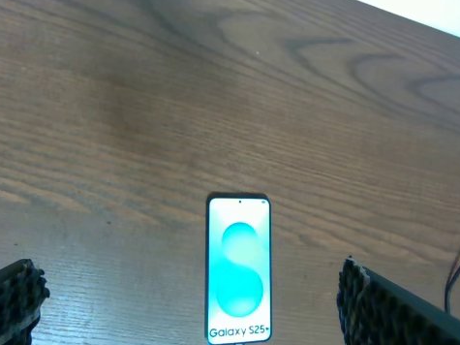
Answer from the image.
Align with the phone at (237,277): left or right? right
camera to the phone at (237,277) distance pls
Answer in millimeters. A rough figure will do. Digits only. 345
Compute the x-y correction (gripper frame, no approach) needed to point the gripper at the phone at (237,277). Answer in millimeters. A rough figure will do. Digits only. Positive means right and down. 48, 185
